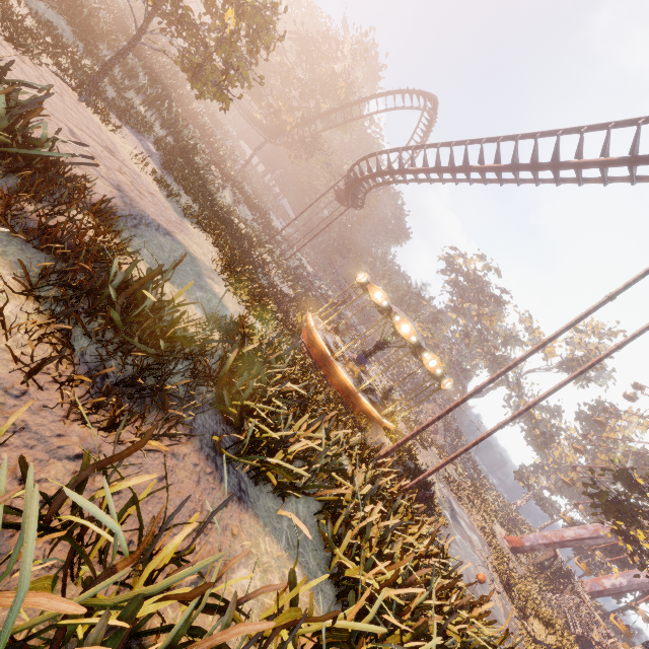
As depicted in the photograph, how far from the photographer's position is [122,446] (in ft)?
10.8

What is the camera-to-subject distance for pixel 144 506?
10.1 ft

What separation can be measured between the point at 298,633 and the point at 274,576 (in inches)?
34.5

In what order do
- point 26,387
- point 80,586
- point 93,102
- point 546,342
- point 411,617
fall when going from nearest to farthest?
point 80,586
point 26,387
point 411,617
point 546,342
point 93,102

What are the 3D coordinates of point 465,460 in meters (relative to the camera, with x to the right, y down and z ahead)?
(25.03, 24.13, 57.41)

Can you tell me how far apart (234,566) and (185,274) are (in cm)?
595

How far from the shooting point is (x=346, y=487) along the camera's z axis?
646 cm

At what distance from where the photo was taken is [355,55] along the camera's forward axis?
40469mm

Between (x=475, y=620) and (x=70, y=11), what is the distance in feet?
72.7

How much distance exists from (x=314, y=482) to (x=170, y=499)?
11.0 feet

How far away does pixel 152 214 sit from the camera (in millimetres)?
8266

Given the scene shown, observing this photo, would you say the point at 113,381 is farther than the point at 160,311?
No

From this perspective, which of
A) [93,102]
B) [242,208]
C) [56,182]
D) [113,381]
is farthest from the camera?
[242,208]

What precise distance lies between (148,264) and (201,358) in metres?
2.35

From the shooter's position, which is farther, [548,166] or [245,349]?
[548,166]

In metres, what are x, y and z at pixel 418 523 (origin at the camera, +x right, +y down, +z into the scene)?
(2.04, 4.33, 7.05)

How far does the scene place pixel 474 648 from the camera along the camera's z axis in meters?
6.80

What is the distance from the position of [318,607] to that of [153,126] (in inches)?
701

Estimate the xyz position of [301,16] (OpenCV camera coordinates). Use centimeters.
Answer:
(-427, -5762, 6075)

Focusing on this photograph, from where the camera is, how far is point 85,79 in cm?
1030

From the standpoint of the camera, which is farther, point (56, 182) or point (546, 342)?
point (546, 342)

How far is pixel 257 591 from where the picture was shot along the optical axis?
266 centimetres

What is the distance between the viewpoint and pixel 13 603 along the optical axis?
1.50 meters
